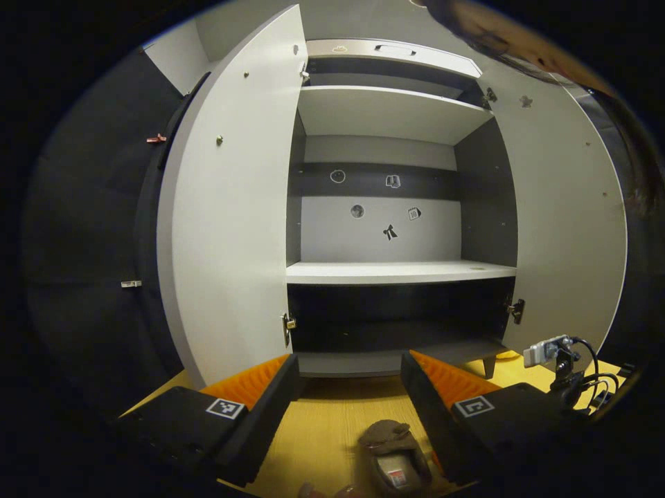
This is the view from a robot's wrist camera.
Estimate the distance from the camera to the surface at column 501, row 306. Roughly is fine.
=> From where the picture was taken, the surface at column 501, row 306 is about 376 mm away.
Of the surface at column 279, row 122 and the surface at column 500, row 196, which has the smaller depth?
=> Looking at the surface at column 279, row 122 and the surface at column 500, row 196, what sits nearer the lens is the surface at column 279, row 122.
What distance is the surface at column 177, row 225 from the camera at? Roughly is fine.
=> The surface at column 177, row 225 is at a depth of 109 mm.
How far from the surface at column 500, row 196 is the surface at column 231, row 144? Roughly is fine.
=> Between the surface at column 231, row 144 and the surface at column 500, row 196, the distance is 543 mm.
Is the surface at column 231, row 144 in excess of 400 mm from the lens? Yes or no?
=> No
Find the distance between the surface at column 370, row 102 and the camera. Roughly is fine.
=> The surface at column 370, row 102 appears at a camera distance of 432 mm.
